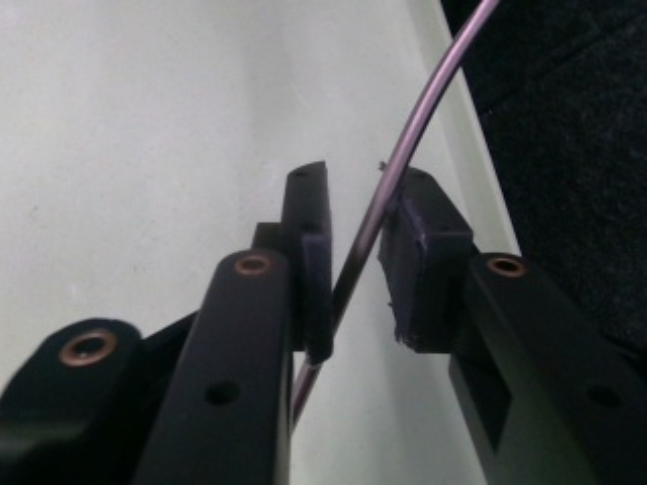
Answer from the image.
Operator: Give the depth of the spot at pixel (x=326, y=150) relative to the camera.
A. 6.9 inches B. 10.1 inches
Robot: A
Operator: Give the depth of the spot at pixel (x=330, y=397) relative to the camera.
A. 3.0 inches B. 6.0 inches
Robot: B
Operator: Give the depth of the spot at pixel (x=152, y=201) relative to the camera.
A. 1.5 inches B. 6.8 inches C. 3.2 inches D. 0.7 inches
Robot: B
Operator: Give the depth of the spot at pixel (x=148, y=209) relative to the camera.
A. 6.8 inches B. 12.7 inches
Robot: A
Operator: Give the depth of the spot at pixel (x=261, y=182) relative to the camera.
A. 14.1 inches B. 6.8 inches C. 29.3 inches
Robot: B
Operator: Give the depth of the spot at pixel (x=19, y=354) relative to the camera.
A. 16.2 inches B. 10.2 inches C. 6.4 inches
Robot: C
